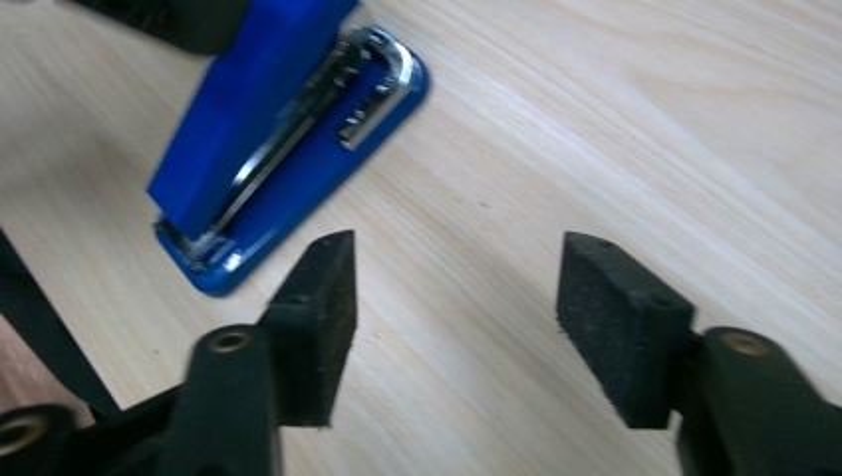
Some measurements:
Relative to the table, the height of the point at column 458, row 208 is 0.0 inches.
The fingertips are 2.1 inches off the table.
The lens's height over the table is 6.4 inches.
